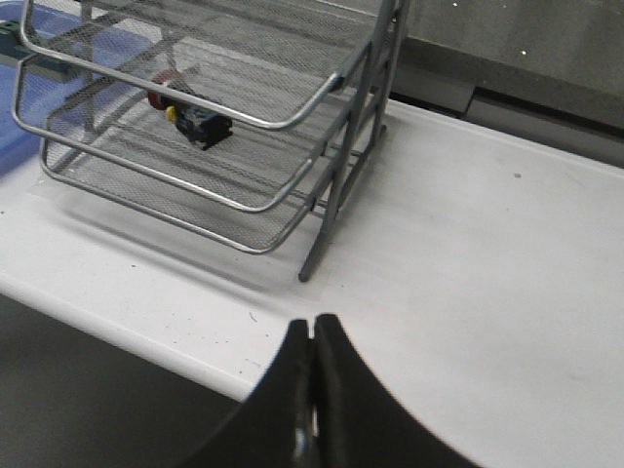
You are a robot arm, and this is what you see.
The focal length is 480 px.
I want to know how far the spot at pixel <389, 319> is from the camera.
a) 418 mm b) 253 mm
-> a
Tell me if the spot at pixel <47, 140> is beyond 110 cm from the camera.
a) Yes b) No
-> b
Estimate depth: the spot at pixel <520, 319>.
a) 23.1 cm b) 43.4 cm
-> b
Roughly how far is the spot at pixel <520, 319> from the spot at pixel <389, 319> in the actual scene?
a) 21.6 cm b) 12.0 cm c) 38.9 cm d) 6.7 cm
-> b
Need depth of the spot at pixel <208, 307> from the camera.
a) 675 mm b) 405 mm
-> b
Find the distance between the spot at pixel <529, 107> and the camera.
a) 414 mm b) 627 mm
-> b
